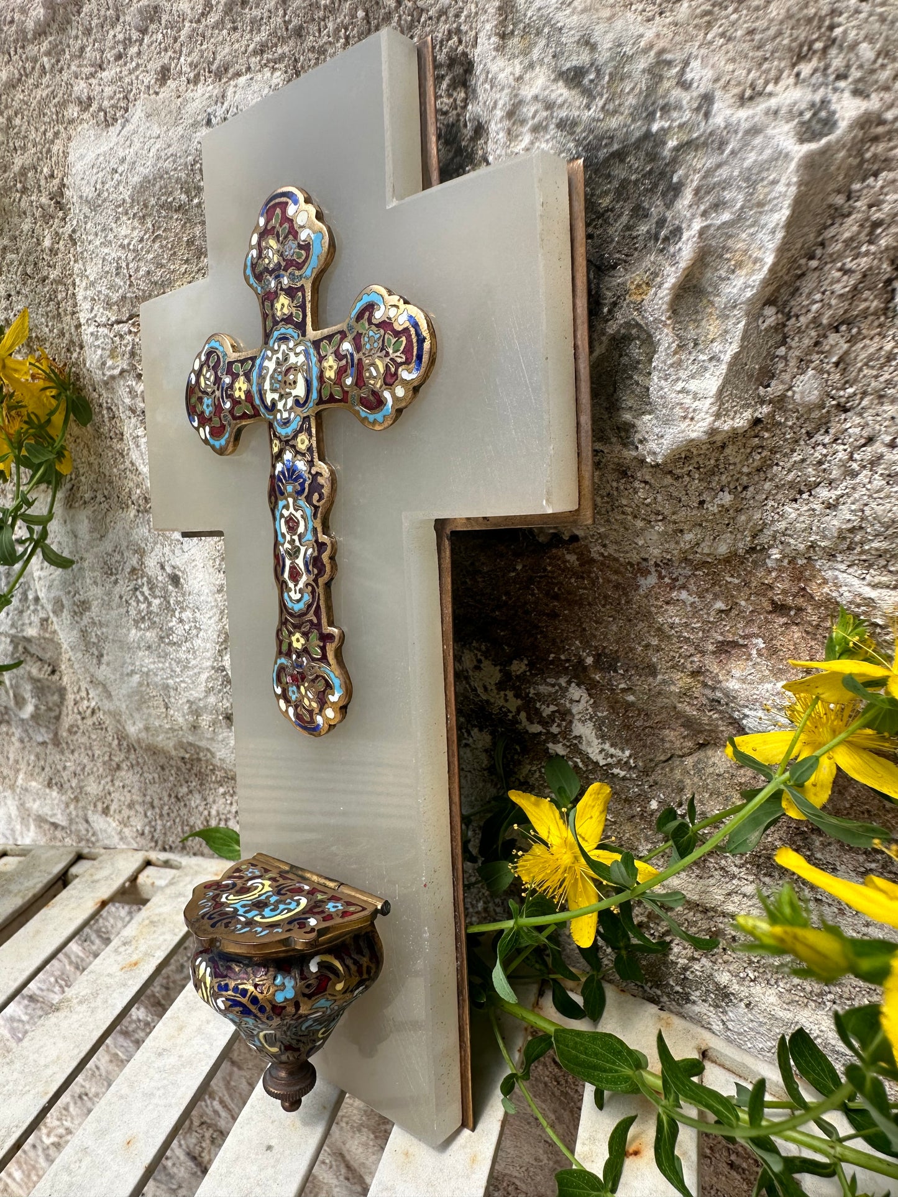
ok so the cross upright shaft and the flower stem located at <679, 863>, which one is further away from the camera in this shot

cross upright shaft

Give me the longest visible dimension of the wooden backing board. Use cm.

19.0

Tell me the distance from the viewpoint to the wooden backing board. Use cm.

18.7

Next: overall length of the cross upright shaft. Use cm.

10.5

